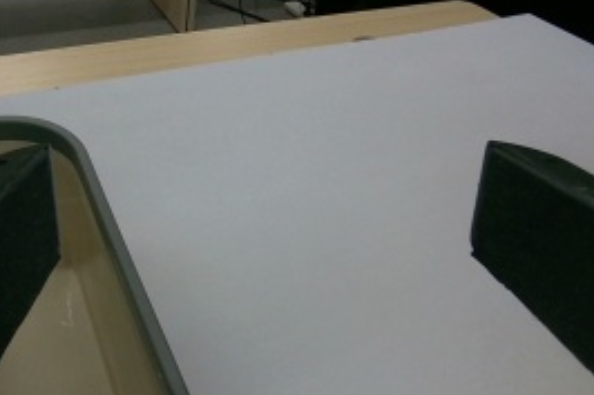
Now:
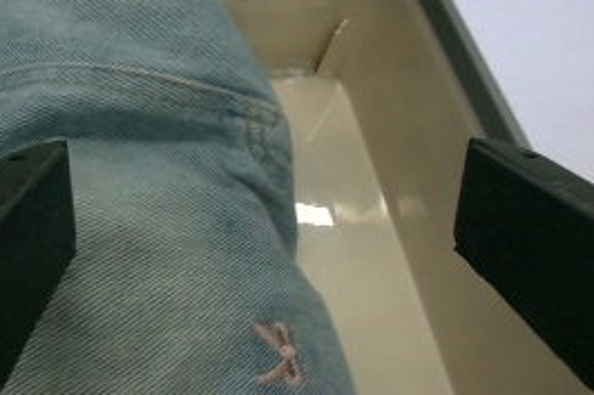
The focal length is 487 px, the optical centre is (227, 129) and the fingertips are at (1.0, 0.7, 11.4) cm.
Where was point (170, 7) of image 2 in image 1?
out of view
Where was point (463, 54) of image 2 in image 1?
[105, 230]
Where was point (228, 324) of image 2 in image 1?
out of view
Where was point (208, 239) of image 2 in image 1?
out of view
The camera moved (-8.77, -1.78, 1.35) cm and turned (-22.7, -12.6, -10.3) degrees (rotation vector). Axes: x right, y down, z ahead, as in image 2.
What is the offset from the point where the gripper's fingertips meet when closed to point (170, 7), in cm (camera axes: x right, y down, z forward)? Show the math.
Same point in image 1: out of view, so can't triangulate
Estimated depth: about 17.1 cm
Right of the camera = (x - centre x) * depth / focal length = (170 - 227) * 17.1 / 487 = -2.0 cm
Down from the camera = (y - centre y) * depth / focal length = (7 - 129) * 17.1 / 487 = -4.3 cm
From the fingertips = (right, down, depth) - fingertips = (-2.0, -4.3, 17.1) - (1.0, 0.7, 11.4) = (-3.0, -5.0, 5.7) cm
Would the fingertips close on that exact spot? no
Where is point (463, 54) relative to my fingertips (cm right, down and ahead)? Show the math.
Same point in image 1: (105, 230)
Lens distortion: small
With the camera's turn undone = (105, 230) rotated by (22.7, 12.6, 10.3) degrees = (217, 21)
Shift in x = 217 - 463 = -246 px
Pixels from centre = 217 - 227 = -10 px
Depth = (focal length * move right - pixels from centre * move ahead) / shift = (487 * (-8.77) - (-10) * 1.35) / (-246) = (-4270.99 - (-13.5)) / (-246) = -4257.49 / (-246) = 17.3 cm
Right of the camera = (x - centre x) * depth / focal length = (463 - 227) * 17.3 / 487 = 8.4 cm
Down from the camera = (y - centre y) * depth / focal length = (54 - 129) * 17.3 / 487 = -2.7 cm
From the fingertips = (right, down, depth) - fingertips = (8.4, -2.7, 17.3) - (1.0, 0.7, 11.4) = (7.4, -3.4, 5.9) cm
Would the fingertips close on that exact spot? no
